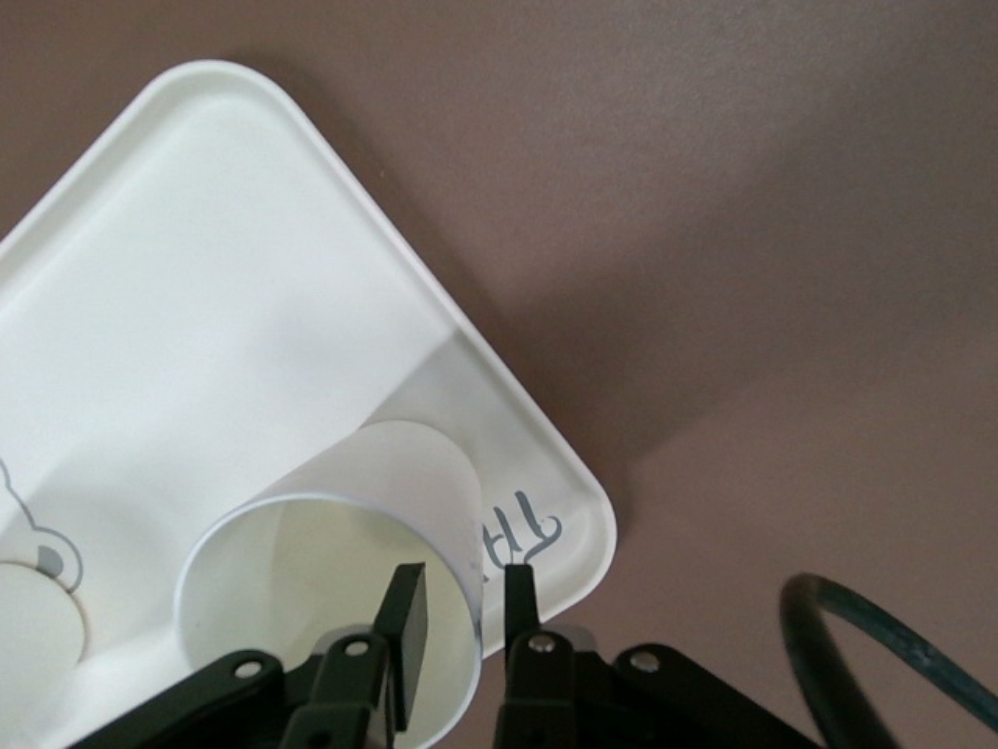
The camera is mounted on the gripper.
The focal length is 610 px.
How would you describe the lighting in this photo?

Dim indoor light with soft shadows

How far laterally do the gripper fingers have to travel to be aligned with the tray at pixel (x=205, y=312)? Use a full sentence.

Measured sideways from the fingers, the position of the tray at pixel (x=205, y=312) is 3.7 inches left.

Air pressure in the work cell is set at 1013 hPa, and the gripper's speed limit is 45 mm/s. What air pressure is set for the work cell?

1013 hPa

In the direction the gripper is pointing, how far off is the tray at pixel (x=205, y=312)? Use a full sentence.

To be level with the tray at pixel (x=205, y=312), the gripper must still advance 2.2 inches.

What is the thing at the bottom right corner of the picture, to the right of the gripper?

It is a dark, curved cable or tube.

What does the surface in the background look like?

It is a plain, smooth brown surface.

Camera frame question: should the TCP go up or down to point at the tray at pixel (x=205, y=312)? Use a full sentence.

Going by the hand-eye camera, the hand must shift toward the tray at pixel (x=205, y=312) up.

